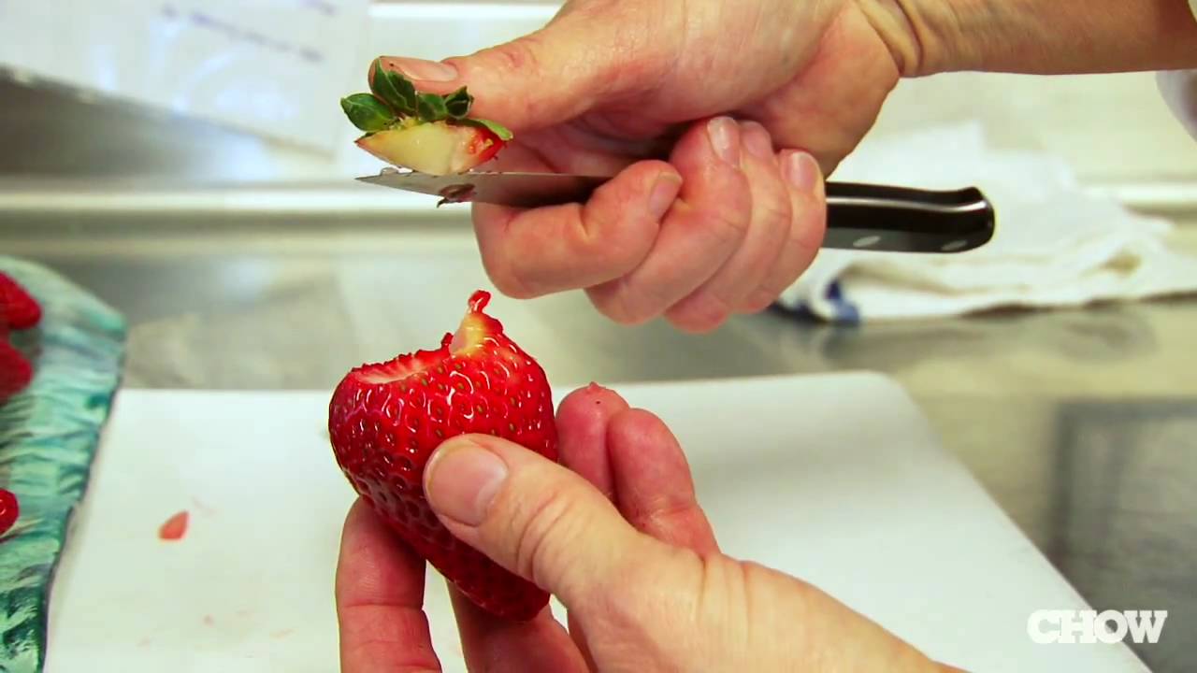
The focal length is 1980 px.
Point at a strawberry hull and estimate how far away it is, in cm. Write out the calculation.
Location: (423, 422)
Endpoints: (464, 594), (475, 294)
Apparent size = √((475 - 464)² + (594 - 294)²) = 300 px
Actual size ≈ 7.0 cm
Distance from the camera = focal length × actual size / apparent size = 1980 × 7.0 / 300 = 46.2 cm
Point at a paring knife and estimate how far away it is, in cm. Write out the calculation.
Location: (846, 207)
Endpoints: (358, 178), (995, 226)
Apparent size = √((995 - 358)² + (226 - 178)²) = 639 px
Actual size ≈ 19.1 cm
Distance from the camera = focal length × actual size / apparent size = 1980 × 19.1 / 639 = 59.2 cm
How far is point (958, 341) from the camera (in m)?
0.742
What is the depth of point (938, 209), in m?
0.595
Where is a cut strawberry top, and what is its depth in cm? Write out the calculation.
Location: (422, 126)
Endpoints: (341, 99), (501, 149)
Apparent size = √((501 - 341)² + (149 - 99)²) = 168 px
Actual size ≈ 4.1 cm
Distance from the camera = focal length × actual size / apparent size = 1980 × 4.1 / 168 = 48.3 cm
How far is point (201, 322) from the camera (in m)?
0.748
